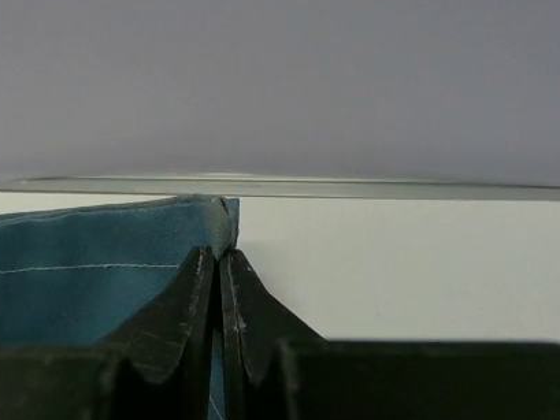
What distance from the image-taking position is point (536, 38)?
1.804 feet

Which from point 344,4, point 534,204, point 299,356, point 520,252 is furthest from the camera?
point 534,204

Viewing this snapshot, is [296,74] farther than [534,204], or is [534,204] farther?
[534,204]

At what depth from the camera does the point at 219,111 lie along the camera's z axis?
0.67m

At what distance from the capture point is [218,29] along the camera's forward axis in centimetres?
57.7

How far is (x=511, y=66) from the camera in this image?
0.57 metres

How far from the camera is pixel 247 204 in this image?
714mm

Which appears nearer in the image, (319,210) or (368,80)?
(368,80)

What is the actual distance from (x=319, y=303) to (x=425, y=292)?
0.361 feet

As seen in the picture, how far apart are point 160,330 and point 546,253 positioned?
60.3 centimetres

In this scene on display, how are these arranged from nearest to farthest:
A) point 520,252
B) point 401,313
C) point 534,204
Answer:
point 401,313 < point 520,252 < point 534,204

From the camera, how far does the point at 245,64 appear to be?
60.9 cm

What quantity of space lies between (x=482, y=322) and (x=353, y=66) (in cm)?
29.4

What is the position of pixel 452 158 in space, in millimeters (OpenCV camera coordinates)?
(208, -64, 681)

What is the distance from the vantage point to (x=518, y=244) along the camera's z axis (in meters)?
0.62

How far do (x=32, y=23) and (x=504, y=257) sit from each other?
0.59 metres

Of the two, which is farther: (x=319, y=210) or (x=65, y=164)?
(x=65, y=164)

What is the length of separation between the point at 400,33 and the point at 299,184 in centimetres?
24.6

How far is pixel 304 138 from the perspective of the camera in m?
0.69

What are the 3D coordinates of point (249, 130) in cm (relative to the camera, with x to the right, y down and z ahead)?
(-3.9, -10.2, 68.6)

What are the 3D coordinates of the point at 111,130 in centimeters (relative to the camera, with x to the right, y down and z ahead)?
(-23.1, -10.9, 71.5)

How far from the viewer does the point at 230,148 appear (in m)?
0.71

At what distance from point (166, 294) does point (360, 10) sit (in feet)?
1.64
